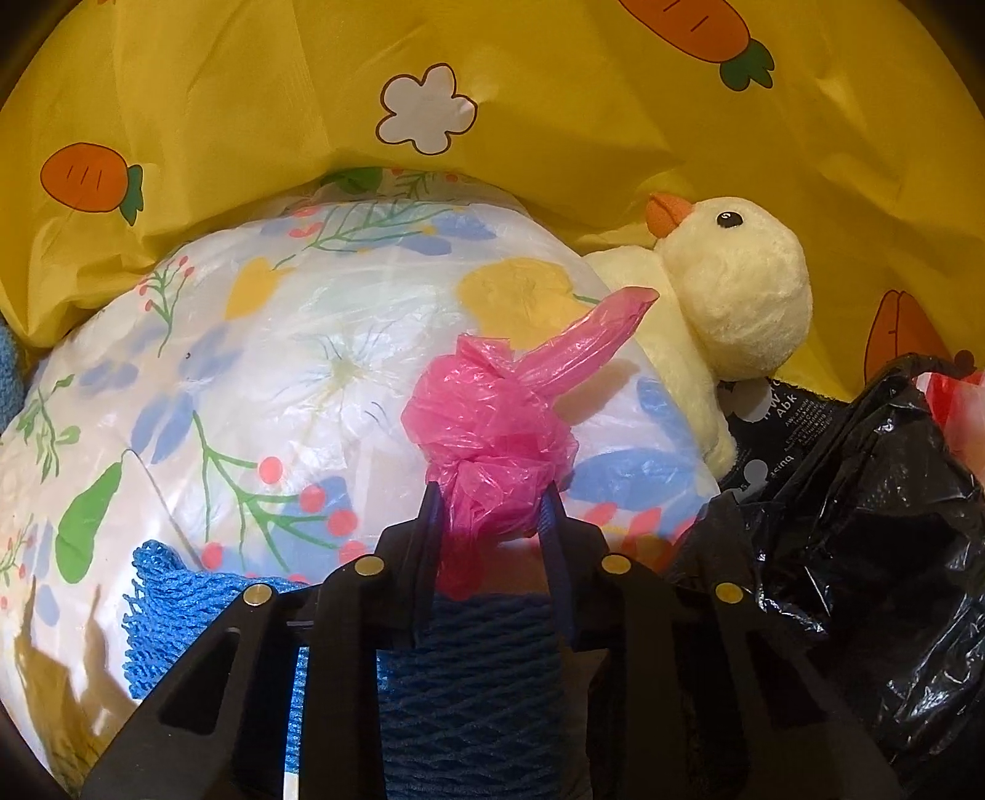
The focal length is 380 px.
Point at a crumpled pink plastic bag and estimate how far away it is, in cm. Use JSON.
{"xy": [492, 419], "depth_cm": 11.4}
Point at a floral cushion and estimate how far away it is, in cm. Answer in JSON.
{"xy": [245, 368], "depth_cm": 17.1}
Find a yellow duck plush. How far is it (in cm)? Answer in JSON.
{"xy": [732, 295], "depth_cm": 19.5}
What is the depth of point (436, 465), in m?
0.120
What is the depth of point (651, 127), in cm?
25.8
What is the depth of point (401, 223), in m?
0.240
